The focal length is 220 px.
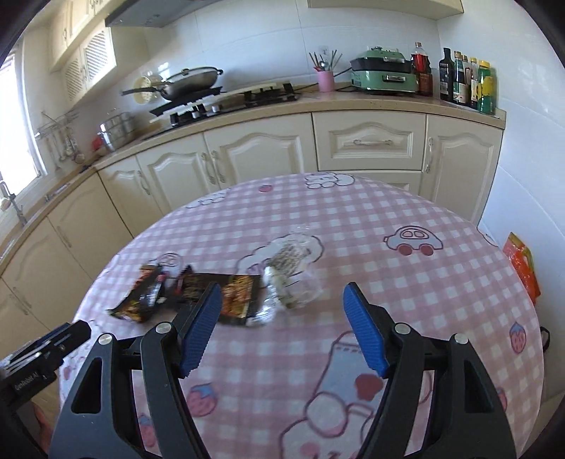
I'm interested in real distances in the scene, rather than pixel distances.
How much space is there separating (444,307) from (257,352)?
167 millimetres

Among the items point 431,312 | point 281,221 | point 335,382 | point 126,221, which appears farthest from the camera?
point 126,221

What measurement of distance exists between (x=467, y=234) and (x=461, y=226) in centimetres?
1.7

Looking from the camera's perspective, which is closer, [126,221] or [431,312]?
[431,312]

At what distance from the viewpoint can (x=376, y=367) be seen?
66mm

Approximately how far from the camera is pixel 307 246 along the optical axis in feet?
0.78

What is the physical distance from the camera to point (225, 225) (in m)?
0.30

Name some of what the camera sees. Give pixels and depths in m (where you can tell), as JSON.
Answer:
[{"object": "orange bag", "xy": [522, 261]}, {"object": "clear wrapper", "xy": [290, 282]}, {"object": "dark wrappers", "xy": [190, 293], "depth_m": 0.196}]

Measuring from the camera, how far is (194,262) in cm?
25.0

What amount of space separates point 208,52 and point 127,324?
4.736 feet

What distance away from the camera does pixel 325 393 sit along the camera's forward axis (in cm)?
11.9

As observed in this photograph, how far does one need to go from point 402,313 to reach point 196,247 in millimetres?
248

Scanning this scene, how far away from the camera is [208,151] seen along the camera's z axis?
0.80m

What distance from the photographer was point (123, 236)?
1171 mm

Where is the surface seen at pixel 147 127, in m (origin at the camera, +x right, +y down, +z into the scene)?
(-1.016, -0.778, 1.294)

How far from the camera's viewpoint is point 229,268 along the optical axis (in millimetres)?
234

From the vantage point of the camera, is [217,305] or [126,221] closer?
[217,305]

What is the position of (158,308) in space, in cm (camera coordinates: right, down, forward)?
(-13.3, 8.5, 19.7)
